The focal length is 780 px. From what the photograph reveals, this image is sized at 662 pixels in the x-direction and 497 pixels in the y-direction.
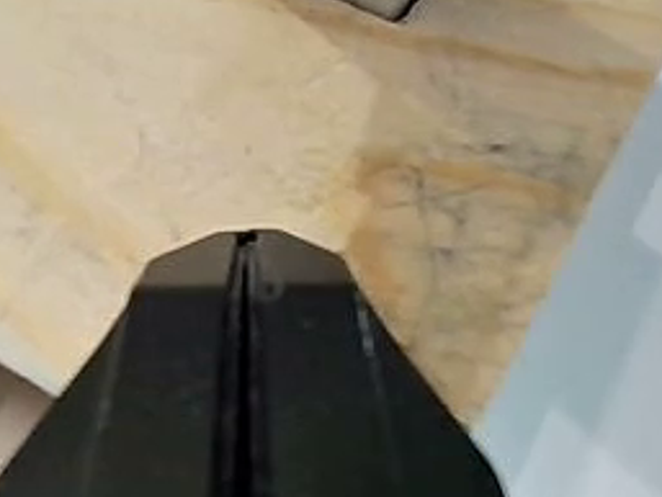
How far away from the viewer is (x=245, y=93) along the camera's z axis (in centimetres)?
11.0

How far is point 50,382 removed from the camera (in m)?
0.088

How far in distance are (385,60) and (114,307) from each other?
0.177ft

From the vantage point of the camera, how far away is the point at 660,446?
0.354 ft

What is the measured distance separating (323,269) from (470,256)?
0.85 inches

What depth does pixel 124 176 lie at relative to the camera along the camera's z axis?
0.102 metres

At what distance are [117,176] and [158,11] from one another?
0.031 meters

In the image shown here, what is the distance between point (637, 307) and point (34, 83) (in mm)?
93

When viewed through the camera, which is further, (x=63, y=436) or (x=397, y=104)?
(x=397, y=104)

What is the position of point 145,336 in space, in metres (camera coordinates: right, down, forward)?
(-0.019, 0.009, 0.078)

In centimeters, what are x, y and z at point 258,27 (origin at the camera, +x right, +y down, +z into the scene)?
(-1.1, -3.4, 11.7)

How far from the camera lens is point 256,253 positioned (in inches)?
3.66

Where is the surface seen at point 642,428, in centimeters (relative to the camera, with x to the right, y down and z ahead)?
(4.0, 2.3, 10.9)

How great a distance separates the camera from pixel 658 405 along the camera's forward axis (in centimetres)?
11.1

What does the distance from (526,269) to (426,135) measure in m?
0.023

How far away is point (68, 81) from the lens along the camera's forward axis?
109 mm

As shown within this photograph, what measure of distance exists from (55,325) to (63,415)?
2.5cm

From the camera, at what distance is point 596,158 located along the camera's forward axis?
0.359 feet

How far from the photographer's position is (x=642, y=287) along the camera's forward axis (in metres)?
0.120
